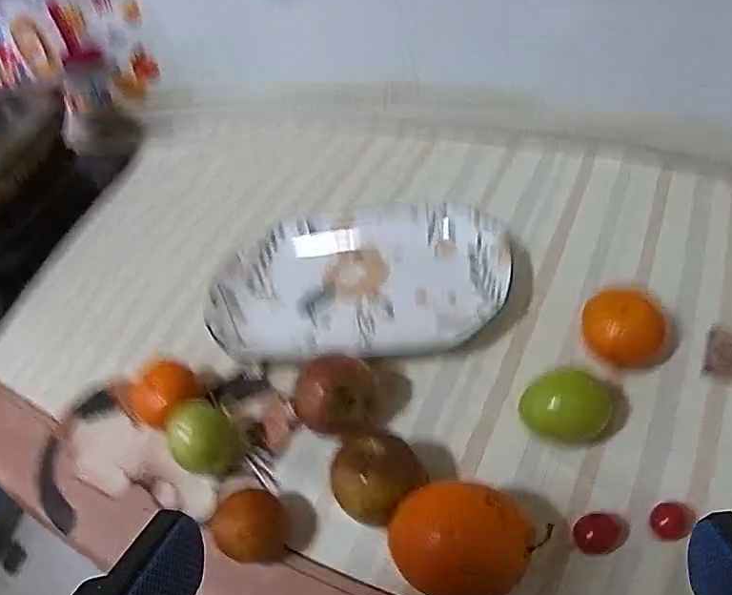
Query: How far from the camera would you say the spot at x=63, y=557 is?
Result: about 132.8 cm
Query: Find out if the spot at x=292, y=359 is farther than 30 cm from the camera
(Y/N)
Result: Y
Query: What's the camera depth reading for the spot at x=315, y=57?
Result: about 68.4 cm
